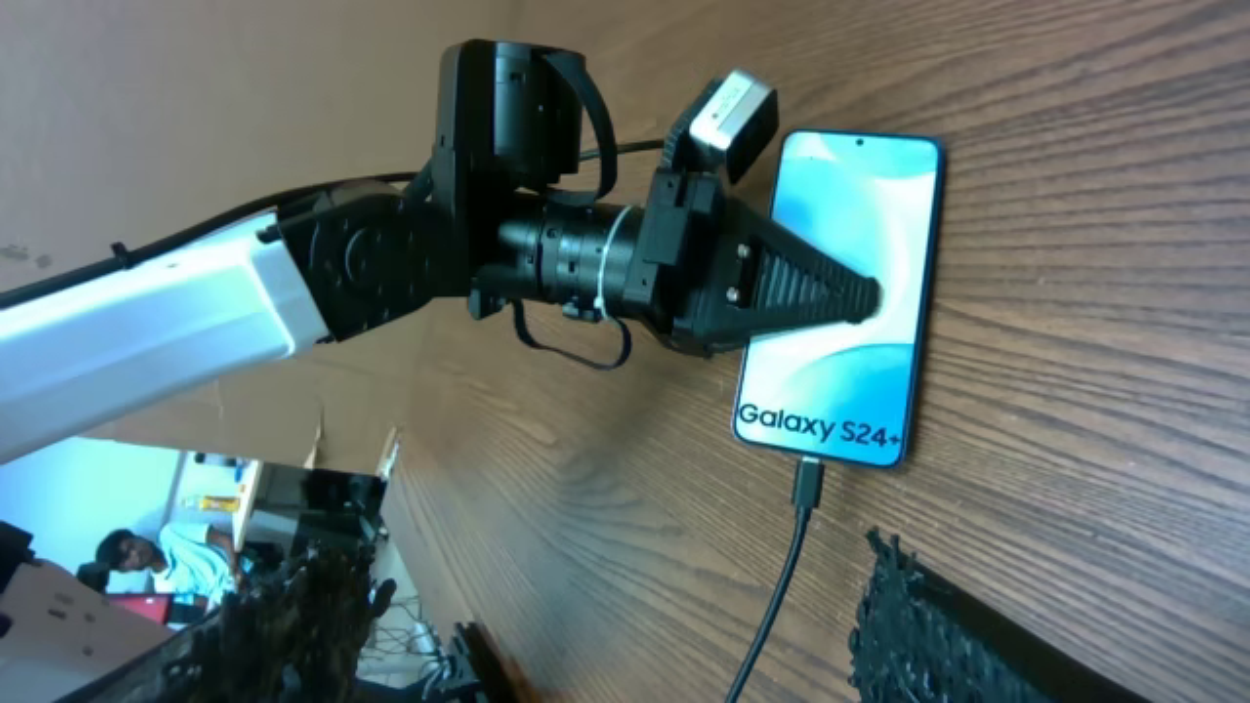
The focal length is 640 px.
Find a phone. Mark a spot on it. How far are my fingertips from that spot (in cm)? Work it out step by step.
Where the fingertips would meet: at (617, 581), depth ≈ 9.5 cm
Phone: at (827, 381), depth ≈ 29.5 cm
Forward = object depth - fingertip depth = 29.5 - 9.5 = 20.0 cm
Right of the fingertips ≈ 9.7 cm
Down from the fingertips ≈ -1.9 cm
Total distance = √(forward² + right² + down²) = √(20.0² + 9.7² + (-1.9)²) = 22.3 cm
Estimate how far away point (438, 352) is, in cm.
86.8
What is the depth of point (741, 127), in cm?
30.1
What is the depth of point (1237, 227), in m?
0.209
